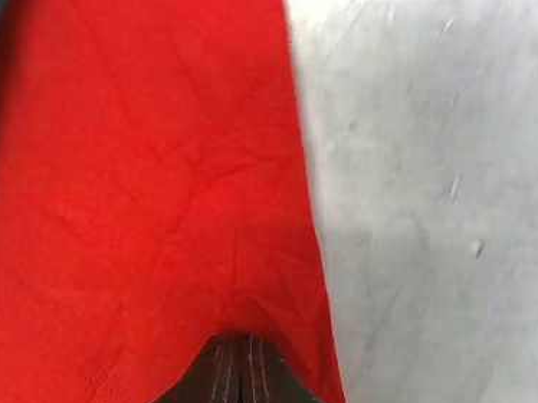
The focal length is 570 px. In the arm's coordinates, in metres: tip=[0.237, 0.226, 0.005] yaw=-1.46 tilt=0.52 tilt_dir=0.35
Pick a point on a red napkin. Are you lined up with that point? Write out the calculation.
Red napkin: pixel (138, 223)
Where the gripper would land: (232, 339)
Offset right in the picture ~ -0.024 m
Offset up in the picture ~ 0.032 m
Picture right, in the arm's axes = (cos(yaw), sin(yaw)) = (cos(-1.46), sin(-1.46)) = (0.111, -0.994)
Picture up, in the arm's axes = (-sin(yaw), cos(yaw)) = (0.994, 0.111)
Move = offset right * picture right + offset up * picture up = -0.024 * (0.111, -0.994) + 0.032 * (0.994, 0.111) = (0.029, 0.027) m
New position = tip + move = (0.237, 0.226) + (0.029, 0.027) = (0.266, 0.253) m
Length of the move = sqrt(0.029**2 + 0.027**2) = 0.040 m
Lined up (within 0.02 m)? 0.040 >= 0.02, so no
